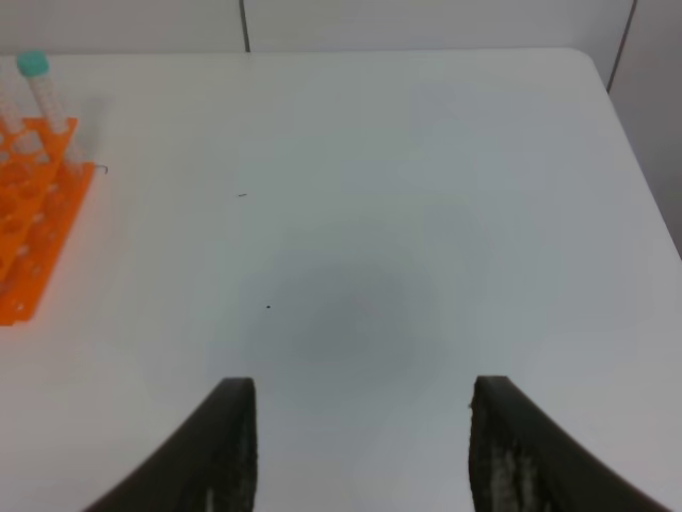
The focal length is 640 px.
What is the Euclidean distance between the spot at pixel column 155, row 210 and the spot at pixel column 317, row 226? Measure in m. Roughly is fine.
0.13 m or so.

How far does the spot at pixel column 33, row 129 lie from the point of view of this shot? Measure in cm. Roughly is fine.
Around 51 cm.

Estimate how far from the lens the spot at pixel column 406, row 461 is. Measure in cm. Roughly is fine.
37 cm or so.

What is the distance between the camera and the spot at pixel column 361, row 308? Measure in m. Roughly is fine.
Estimated at 0.44 m.

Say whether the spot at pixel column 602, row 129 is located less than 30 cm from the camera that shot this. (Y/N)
N

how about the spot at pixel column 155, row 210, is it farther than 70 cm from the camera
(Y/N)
N

